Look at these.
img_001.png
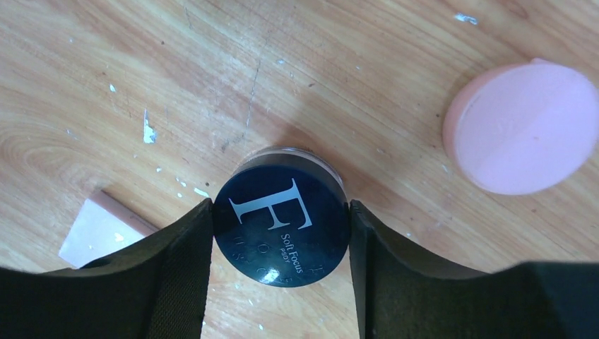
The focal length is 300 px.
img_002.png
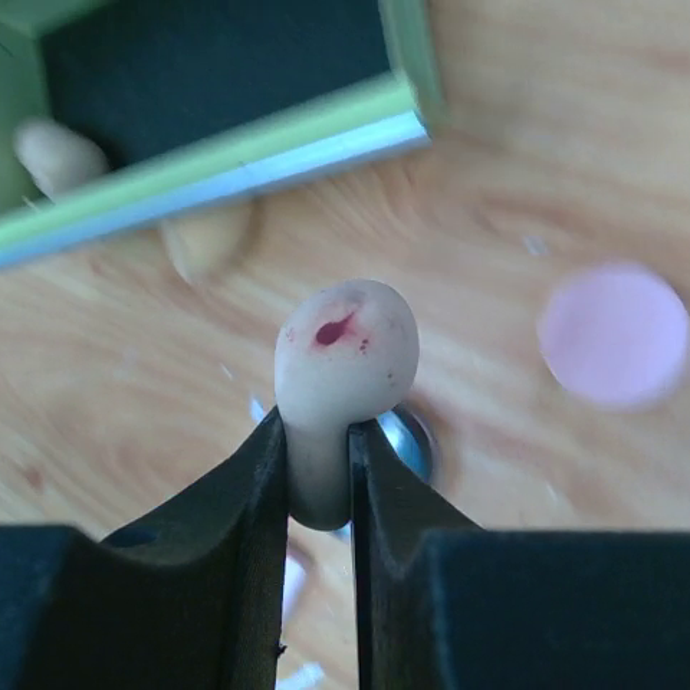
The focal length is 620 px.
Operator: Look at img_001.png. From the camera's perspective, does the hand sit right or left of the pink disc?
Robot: Left
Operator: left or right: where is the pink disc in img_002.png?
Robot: Right
